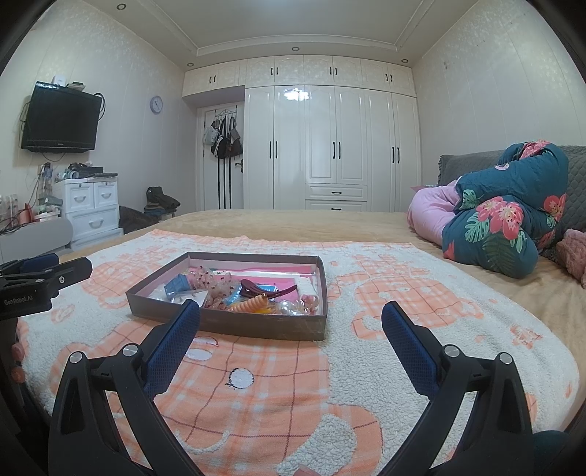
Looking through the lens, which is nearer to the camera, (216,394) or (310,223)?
(216,394)

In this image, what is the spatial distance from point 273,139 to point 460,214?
250.9 cm

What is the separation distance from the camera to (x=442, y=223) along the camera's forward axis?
67.2cm

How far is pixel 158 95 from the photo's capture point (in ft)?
6.66

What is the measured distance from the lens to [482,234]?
0.44m

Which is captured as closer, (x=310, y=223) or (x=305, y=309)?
(x=305, y=309)

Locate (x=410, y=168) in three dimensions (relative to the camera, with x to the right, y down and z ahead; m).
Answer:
(1.594, -0.963, 2.584)

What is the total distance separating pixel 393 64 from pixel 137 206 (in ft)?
12.58

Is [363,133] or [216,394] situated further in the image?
[363,133]

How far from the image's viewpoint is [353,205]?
2770 mm

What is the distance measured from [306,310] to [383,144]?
113.96 inches

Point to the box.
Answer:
(256,325)

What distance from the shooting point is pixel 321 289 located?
13.86 inches

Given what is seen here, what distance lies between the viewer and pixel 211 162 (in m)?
3.28

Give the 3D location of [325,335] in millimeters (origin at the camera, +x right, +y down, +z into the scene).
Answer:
(43, 121, 266)

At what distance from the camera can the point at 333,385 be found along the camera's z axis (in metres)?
0.18

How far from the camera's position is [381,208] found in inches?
107.87

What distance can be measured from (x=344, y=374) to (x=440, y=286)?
30.8cm
